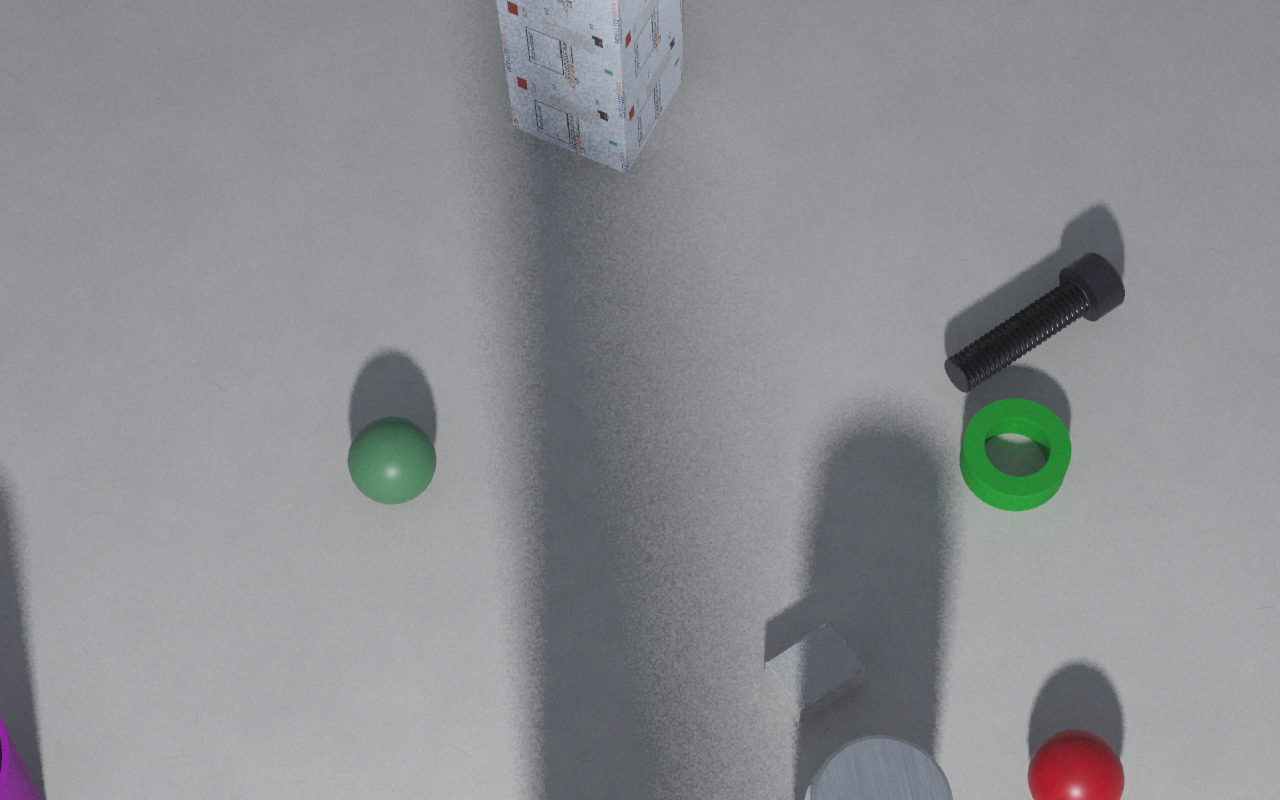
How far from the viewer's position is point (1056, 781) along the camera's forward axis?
96.7 cm

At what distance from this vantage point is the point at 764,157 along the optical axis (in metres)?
1.156

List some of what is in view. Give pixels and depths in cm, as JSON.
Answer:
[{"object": "bolt", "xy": [1040, 320], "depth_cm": 108.4}]

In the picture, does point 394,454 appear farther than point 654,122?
No

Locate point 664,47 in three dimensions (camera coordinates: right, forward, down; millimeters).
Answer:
(13, 1120, -180)

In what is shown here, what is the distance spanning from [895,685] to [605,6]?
13.62 inches

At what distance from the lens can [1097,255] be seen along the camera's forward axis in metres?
1.092

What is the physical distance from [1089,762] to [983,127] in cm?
36.2

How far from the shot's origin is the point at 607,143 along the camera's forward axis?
1134mm

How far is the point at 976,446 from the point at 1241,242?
0.192 metres

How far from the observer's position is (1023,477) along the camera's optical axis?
3.450 feet

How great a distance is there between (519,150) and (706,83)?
0.108 m

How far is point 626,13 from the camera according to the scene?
3.400 ft

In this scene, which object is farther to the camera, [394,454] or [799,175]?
[799,175]

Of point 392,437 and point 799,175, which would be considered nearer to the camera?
point 392,437

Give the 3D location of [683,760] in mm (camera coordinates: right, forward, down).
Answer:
(20, 1014, 167)

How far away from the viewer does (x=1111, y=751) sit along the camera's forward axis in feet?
3.200

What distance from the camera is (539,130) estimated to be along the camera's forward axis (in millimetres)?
1157
